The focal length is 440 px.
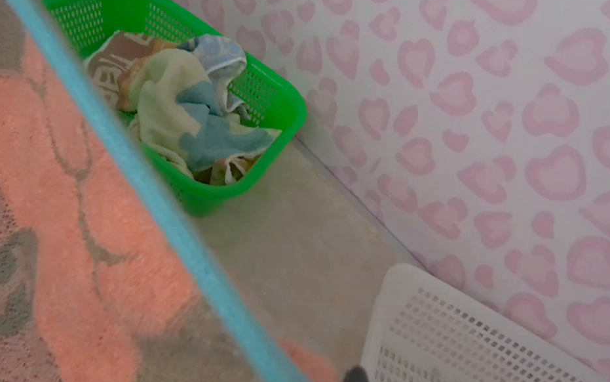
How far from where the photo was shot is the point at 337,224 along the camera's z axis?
68.4 centimetres

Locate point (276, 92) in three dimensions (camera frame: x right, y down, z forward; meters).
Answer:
(-0.043, -0.148, 0.687)

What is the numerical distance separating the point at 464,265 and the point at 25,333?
62.5cm

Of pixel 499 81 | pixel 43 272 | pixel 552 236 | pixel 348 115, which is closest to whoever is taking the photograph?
pixel 43 272

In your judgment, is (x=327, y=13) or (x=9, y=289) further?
(x=327, y=13)

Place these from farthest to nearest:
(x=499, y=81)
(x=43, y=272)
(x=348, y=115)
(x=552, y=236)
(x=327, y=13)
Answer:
1. (x=348, y=115)
2. (x=327, y=13)
3. (x=552, y=236)
4. (x=499, y=81)
5. (x=43, y=272)

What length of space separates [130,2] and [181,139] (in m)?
0.29

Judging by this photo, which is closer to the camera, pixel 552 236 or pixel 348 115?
pixel 552 236

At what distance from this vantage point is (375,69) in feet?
2.11

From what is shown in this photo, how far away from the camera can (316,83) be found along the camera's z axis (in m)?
0.72

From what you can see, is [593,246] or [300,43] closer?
[593,246]

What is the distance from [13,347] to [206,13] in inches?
29.91

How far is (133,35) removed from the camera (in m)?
0.70

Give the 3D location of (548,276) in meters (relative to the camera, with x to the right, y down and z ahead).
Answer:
(0.334, 0.107, 0.599)

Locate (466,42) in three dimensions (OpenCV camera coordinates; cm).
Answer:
(21.0, -18.0, 54.6)

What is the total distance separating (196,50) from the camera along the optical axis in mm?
634

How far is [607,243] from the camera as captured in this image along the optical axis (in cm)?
53.5

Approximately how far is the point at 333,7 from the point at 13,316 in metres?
0.59

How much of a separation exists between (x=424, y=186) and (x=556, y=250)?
0.19 m

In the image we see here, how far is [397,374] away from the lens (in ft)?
1.86

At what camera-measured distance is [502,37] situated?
516 mm

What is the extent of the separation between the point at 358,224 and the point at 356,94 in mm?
192

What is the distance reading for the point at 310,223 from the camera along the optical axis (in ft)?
2.19
